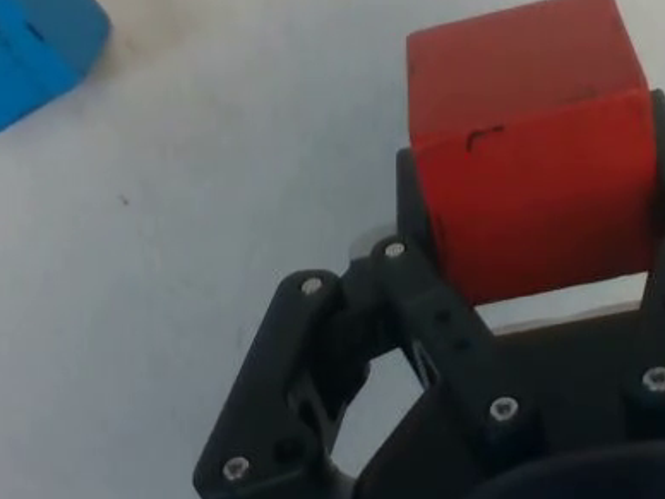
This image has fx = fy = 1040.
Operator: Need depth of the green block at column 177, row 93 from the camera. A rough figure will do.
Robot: I don't see any green block in this image.
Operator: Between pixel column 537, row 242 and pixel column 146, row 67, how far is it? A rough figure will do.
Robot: 25 centimeters.
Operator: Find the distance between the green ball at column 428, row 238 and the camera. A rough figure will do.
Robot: I'd need a view that shows the green ball, and this one doesn't.
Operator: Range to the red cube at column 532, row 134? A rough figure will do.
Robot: 19 centimeters.
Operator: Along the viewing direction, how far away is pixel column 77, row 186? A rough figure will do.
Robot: 44 centimeters.
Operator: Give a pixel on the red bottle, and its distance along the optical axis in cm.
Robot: This photo doesn't show any red bottle.
